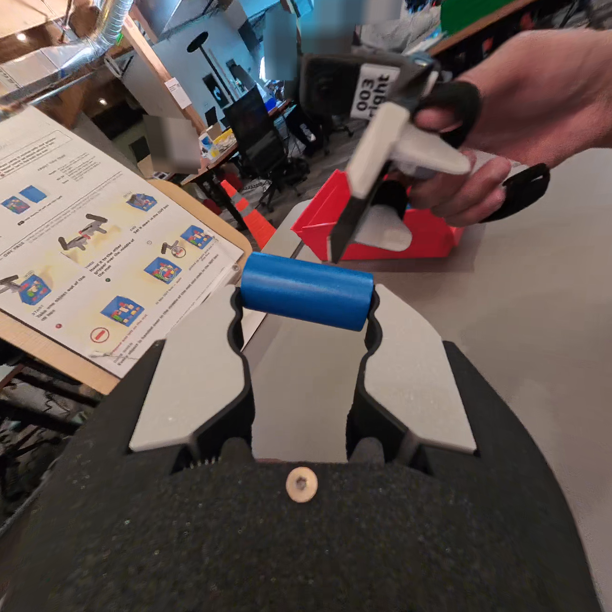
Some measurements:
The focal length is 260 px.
Which one is farther, camera-wise: the surface at (59, 213) or the surface at (349, 427)?

the surface at (59, 213)

From the camera's point of view, which is nearer: the surface at (523, 101) or the surface at (429, 249)?

the surface at (523, 101)

distance from camera to the surface at (509, 9) in mm?

approx. 1023 millimeters

Which of these two is further from the camera: the surface at (460, 237), the surface at (604, 14)?

the surface at (604, 14)

I'd like to know the distance between the surface at (509, 9) and the surface at (429, 249). (Unit: mm)

approx. 1401 millimeters

Estimate the distance that separates the surface at (59, 213) and the surface at (460, 237). (Unit: mm)

approx. 634 millimeters

